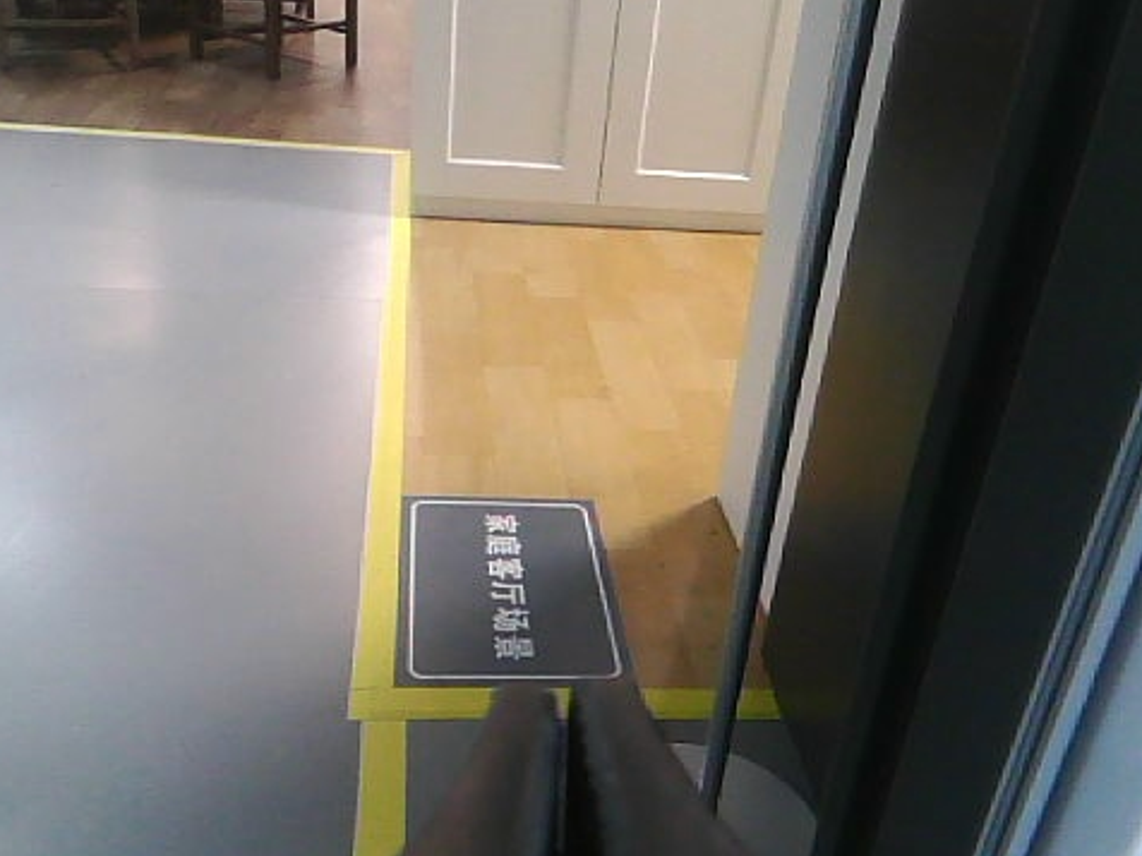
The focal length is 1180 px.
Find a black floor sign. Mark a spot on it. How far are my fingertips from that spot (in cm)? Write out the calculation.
Where the fingertips would meet: at (562, 738), depth ≈ 12.0 cm
Black floor sign: at (509, 593), depth ≈ 171.0 cm
Ahead = object depth - fingertip depth = 171.0 - 12.0 = 159.0 cm
Right of the fingertips ≈ -7.3 cm
Down from the fingertips ≈ 18.7 cm
Total distance = sqrt(ahead^2 + right^2 + down^2) = sqrt(159.0^2 + (-7.3)^2 + 18.7^2) = 160.3 cm
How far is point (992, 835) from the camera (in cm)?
42.9
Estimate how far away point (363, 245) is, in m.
2.916
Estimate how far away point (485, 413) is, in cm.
219.2
